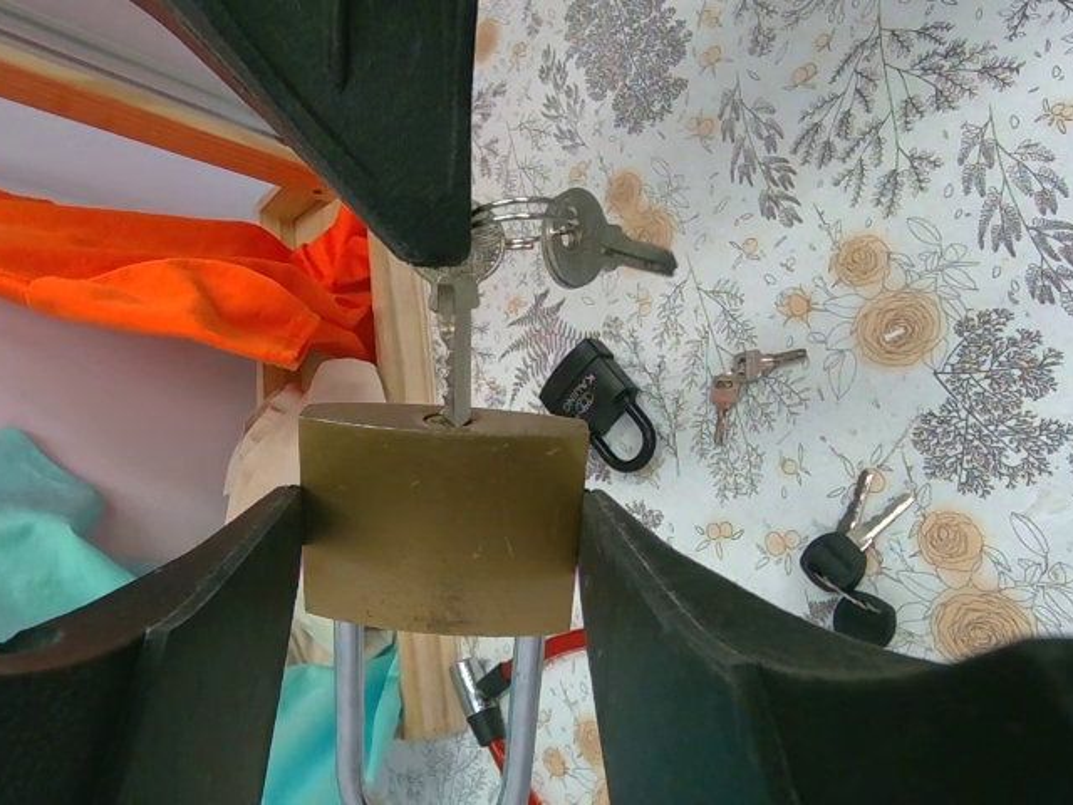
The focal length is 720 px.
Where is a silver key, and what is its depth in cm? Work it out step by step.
Pixel: (589, 247)
Edges: (576, 287), (620, 228)
Size in the image = sqrt((620 - 576)**2 + (287 - 228)**2) = 74 px
Real size ~ 1.6 cm
Distance from the camera = focal length * real size / size in the image = 720 * 1.6 / 74 = 15.6 cm
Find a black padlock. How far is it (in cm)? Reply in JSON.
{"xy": [589, 389], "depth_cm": 47.1}
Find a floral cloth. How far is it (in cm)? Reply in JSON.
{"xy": [881, 160], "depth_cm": 37.4}
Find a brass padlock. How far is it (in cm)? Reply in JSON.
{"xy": [441, 502], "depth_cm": 13.8}
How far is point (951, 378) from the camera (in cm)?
33.9
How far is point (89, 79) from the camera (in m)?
0.603
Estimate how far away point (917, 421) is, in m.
0.347
